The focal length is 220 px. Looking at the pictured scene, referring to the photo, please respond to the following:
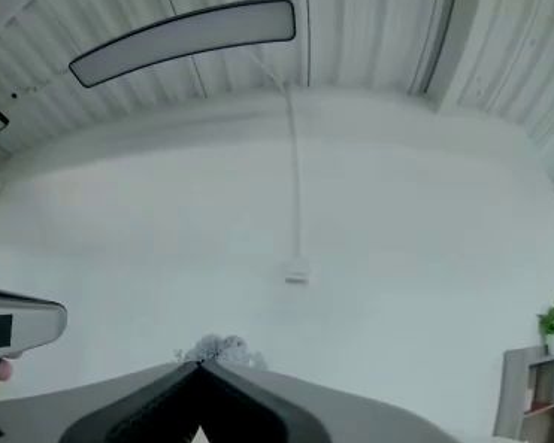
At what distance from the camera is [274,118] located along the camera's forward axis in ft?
4.549

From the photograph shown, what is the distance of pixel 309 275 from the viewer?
93.7 centimetres

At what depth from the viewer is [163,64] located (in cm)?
127.0

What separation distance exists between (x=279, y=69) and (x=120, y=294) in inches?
66.42

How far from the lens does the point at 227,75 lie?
4.739 ft

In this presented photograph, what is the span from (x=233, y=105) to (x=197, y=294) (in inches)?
49.80

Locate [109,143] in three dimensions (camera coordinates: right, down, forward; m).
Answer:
(-1.217, -0.647, 1.377)

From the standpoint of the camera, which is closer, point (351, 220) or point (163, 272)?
point (163, 272)

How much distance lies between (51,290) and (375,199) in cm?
184.4

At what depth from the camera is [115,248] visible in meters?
0.976

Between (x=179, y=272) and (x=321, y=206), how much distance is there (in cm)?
72.0

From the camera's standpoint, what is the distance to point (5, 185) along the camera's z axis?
1.290m

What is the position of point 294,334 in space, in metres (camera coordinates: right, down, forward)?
(0.087, 0.429, 0.825)

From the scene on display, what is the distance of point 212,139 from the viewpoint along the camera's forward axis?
1317 millimetres

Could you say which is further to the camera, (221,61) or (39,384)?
(221,61)

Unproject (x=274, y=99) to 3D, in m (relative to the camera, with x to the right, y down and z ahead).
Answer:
(0.014, -0.823, 1.490)

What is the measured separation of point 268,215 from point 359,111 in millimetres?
943

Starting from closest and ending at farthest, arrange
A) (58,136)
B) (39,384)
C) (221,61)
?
1. (39,384)
2. (221,61)
3. (58,136)

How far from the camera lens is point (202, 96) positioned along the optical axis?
1.549 m

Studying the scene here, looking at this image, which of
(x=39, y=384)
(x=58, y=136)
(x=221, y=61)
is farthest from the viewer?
(x=58, y=136)

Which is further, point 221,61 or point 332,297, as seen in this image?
point 221,61

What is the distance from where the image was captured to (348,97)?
4.882 ft

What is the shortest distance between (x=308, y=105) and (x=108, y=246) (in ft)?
4.891
